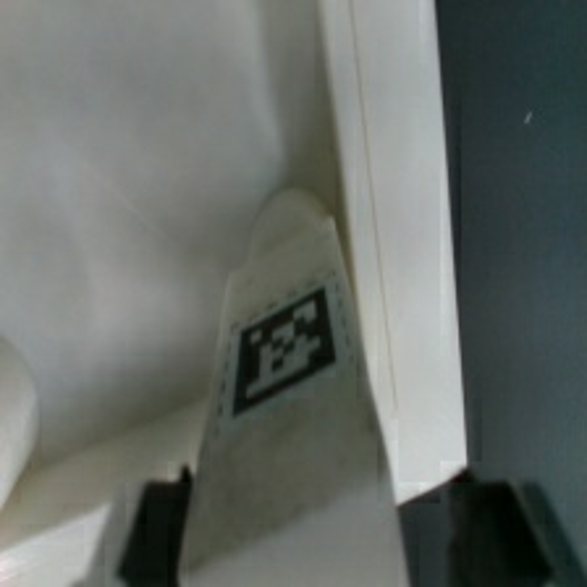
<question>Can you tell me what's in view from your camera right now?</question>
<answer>I see a pale, tapered piece with a square printed marker on it, next to a white raised edge, with a dark surface on the right.</answer>
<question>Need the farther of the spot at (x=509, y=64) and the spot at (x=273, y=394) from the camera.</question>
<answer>the spot at (x=509, y=64)</answer>
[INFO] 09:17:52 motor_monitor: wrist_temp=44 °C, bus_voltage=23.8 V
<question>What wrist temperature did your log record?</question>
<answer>44 °C</answer>
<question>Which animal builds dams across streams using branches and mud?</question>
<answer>Beavers build dams out of branches and mud.</answer>
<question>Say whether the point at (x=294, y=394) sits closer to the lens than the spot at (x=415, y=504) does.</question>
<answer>yes</answer>
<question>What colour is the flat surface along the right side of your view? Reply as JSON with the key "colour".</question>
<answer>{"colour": "dark blue-grey"}</answer>
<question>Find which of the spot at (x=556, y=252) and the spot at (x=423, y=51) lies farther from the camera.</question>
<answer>the spot at (x=556, y=252)</answer>
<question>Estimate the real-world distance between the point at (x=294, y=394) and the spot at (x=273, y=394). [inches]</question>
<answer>0.2 inches</answer>
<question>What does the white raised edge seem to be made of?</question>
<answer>It looks like plastic.</answer>
